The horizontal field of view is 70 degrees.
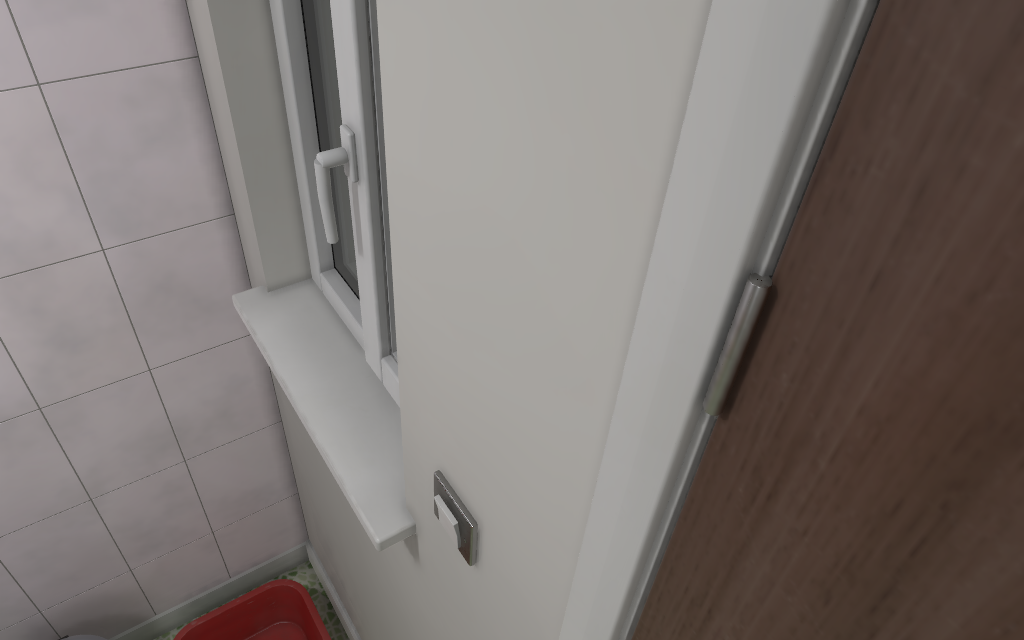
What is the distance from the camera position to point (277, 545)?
6.774 ft

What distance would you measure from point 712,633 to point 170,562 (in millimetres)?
1736

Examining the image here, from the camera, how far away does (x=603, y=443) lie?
1.686 ft

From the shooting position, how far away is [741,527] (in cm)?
41.9

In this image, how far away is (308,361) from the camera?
124.3 cm

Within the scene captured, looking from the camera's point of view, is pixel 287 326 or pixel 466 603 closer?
pixel 466 603

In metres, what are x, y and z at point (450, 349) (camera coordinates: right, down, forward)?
(-0.058, 0.028, 0.695)

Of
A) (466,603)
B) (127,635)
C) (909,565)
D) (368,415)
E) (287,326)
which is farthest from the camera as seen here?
(127,635)

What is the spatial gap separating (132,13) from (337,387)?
0.635 metres

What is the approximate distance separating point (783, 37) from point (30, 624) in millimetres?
2043

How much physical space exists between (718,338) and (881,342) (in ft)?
0.269

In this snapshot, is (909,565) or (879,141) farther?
(909,565)

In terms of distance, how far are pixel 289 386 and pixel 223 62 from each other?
19.82 inches

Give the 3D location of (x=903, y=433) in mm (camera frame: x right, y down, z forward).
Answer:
(163, 47, 306)

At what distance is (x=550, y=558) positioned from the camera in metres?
0.666

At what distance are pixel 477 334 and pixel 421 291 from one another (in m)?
0.103

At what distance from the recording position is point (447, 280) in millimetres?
645

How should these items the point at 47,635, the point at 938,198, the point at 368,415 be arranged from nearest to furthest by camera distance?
the point at 938,198, the point at 368,415, the point at 47,635

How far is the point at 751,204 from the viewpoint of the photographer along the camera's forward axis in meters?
0.316

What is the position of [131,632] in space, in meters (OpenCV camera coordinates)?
(-0.994, 0.816, 1.922)

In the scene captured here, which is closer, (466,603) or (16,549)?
(466,603)

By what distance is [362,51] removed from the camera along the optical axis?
807 mm

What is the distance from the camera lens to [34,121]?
109.1 cm
